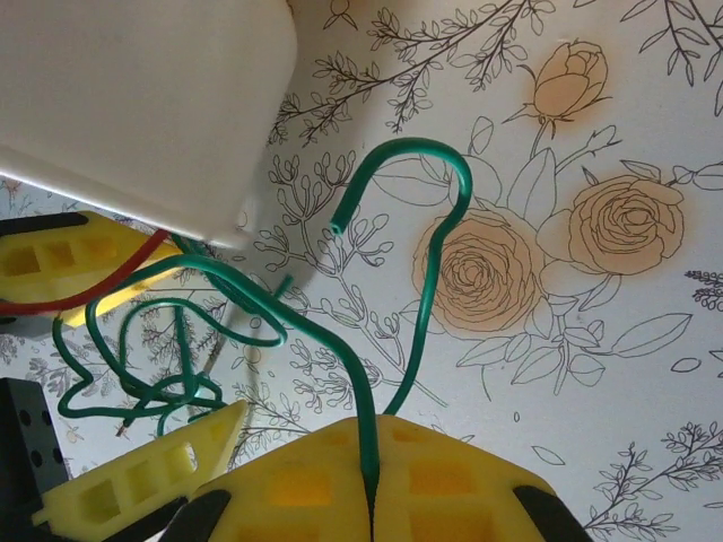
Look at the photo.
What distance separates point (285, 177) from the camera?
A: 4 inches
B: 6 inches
B
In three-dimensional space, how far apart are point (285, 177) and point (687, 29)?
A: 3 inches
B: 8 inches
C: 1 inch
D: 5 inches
D
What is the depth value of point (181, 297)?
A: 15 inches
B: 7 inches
B
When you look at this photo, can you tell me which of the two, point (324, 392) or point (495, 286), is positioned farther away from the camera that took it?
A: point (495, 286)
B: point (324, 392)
B
